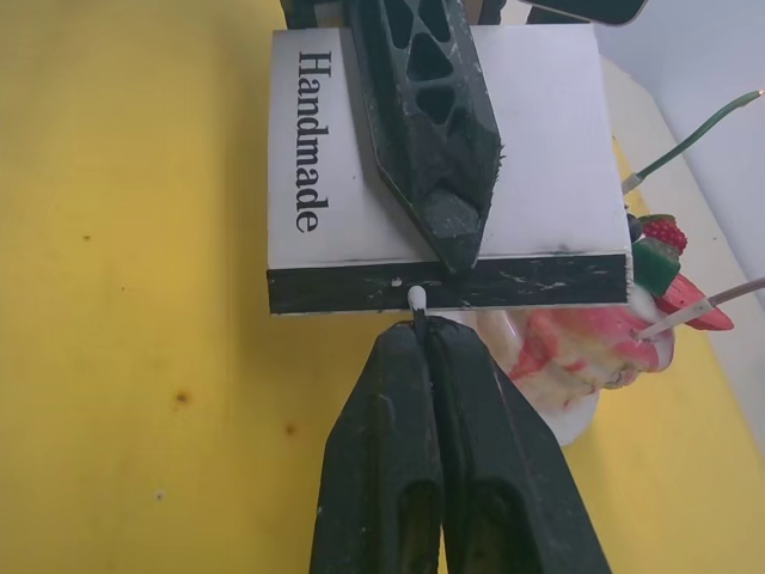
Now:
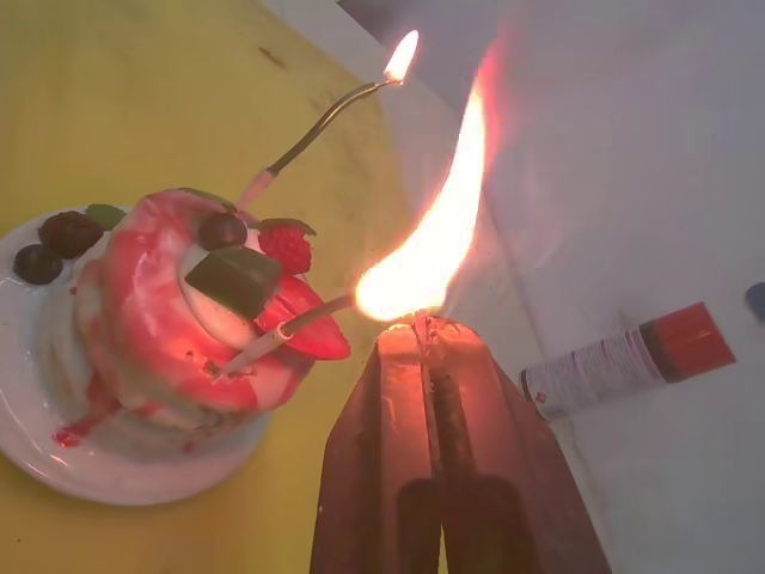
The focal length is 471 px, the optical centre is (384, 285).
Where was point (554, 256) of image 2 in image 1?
out of view
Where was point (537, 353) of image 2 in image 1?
out of view
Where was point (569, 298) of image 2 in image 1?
out of view
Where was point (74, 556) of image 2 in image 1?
hidden
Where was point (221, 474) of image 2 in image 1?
[576, 428]
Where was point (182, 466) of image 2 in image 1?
[551, 419]
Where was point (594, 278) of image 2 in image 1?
out of view
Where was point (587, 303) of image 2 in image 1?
out of view
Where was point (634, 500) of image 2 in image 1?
out of view
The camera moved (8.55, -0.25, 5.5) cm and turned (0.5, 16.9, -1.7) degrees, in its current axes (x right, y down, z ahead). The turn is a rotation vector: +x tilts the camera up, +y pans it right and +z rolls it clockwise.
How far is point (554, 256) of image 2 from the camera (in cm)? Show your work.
Match in image 1: out of view, so can't triangulate
Depth by eye ≈ 66.6 cm
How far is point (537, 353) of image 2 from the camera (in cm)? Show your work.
Match in image 1: out of view, so can't triangulate
Depth by eye ≈ 61.9 cm
